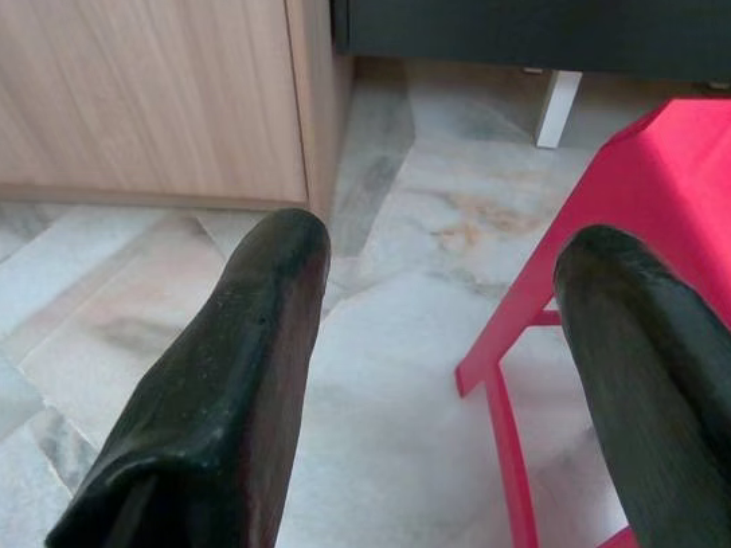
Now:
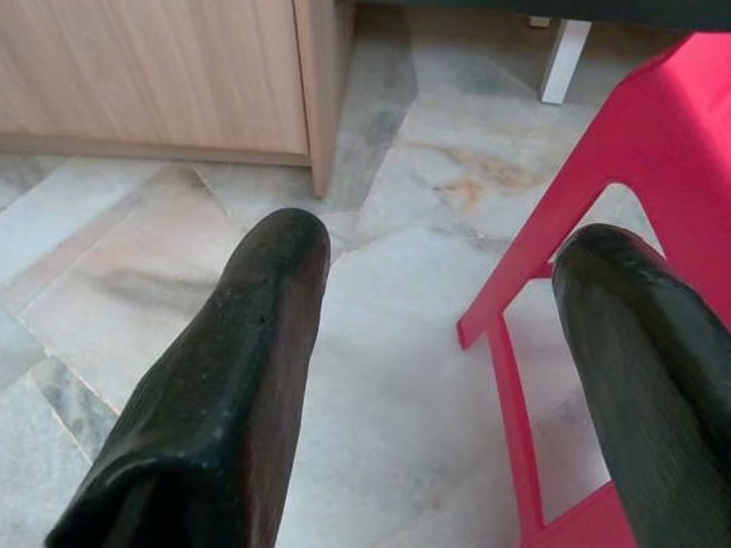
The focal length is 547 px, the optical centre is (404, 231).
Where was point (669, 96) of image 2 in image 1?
[649, 161]
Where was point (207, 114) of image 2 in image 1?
[209, 165]
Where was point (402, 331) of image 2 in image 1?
[400, 378]
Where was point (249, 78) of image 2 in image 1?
[249, 131]
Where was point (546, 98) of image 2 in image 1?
[541, 143]
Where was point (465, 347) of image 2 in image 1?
[463, 395]
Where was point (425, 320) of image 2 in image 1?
[423, 367]
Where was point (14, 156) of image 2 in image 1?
[19, 205]
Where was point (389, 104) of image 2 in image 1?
[387, 150]
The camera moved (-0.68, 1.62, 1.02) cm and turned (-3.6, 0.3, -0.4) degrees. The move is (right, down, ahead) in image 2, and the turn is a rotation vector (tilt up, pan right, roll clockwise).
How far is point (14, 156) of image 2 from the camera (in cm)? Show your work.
Match in image 1: (19, 205)
Lens distortion: small
Corrected for the turn = (19, 205) rotated by (3.6, -0.3, 0.4) degrees = (13, 168)
Shift in y = 168 - 156 = 12 px
Pixels from centre = 168 - 231 = -63 px
Depth = (focal length · move down - pixels from centre · move ahead) / shift = (547 · 1.62 - (-63) · 1.02) / 12 = (886.14 - (-64.26)) / 12 = 950.4 / 12 = 79.2 cm
